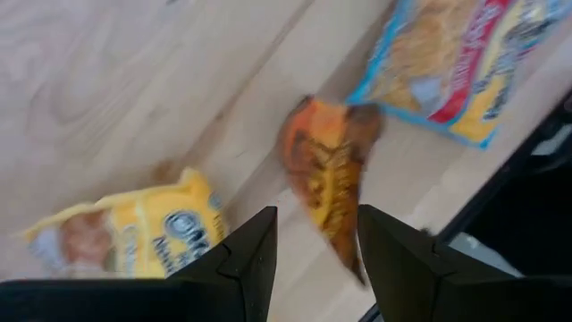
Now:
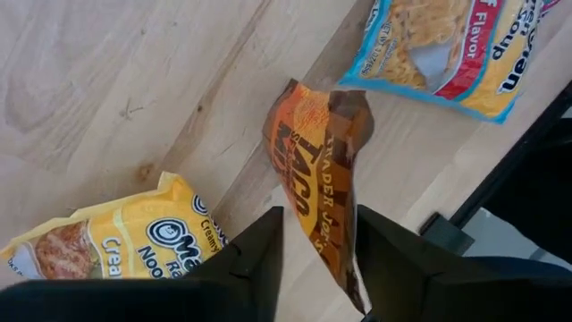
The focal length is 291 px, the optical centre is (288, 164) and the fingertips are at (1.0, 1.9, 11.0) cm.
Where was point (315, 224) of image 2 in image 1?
[326, 213]
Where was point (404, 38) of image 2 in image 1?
[402, 69]
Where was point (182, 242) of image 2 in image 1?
[194, 235]
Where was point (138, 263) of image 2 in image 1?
[152, 252]
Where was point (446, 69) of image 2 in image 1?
[437, 98]
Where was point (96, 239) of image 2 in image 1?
[116, 226]
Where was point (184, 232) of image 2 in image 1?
[197, 225]
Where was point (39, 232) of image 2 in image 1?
[64, 216]
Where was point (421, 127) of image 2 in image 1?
[415, 148]
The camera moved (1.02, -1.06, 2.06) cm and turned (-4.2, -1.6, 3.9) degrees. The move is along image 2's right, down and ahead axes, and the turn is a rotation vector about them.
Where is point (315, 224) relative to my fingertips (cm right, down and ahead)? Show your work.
Match in image 1: (326, 213)
Lens distortion: small
With the camera's turn undone = (326, 213) rotated by (4.2, 1.6, -3.9) degrees = (336, 189)
Shift in y = 189 - 224 = -35 px
Pixels from centre = 189 - 164 = 25 px
Depth = (focal length * move down - pixels from centre * move ahead) / shift = (291 * (-1.06) - 25 * 2.06) / (-35) = (-308.46 - 51.5) / (-35) = -359.96 / (-35) = 10.3 cm
Right of the camera = (x - centre x) * depth / focal length = (315 - 288) * 10.3 / 291 = 1.0 cm
Down from the camera = (y - centre y) * depth / focal length = (224 - 164) * 10.3 / 291 = 2.1 cm
From the fingertips = (right, down, depth) - fingertips = (1.0, 2.1, 10.3) - (1.0, 1.9, 11.0) = (0.0, 0.2, -0.7) cm
Between the fingers? yes
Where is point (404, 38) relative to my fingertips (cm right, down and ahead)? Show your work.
Match in image 1: (402, 69)
Lens distortion: small
With the camera's turn undone = (402, 69) rotated by (4.2, 1.6, -3.9) degrees = (407, 35)
Shift in x = 407 - 404 = 3 px, too small to triangulate
Estimated depth ~ 16.2 cm
Right of the camera = (x - centre x) * depth / focal length = (404 - 288) * 16.2 / 291 = 6.5 cm
Down from the camera = (y - centre y) * depth / focal length = (38 - 164) * 16.2 / 291 = -7.0 cm
From the fingertips = (right, down, depth) - fingertips = (6.5, -7.0, 16.2) - (1.0, 1.9, 11.0) = (5.5, -8.9, 5.2) cm
Between the fingers? no
